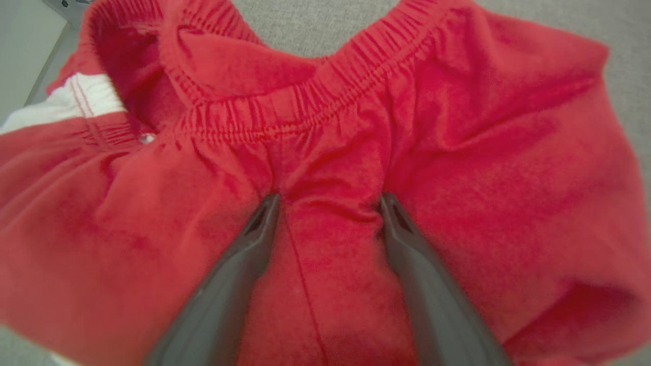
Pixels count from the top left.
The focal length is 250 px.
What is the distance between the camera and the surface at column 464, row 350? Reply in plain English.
Looks like 5.5 cm.
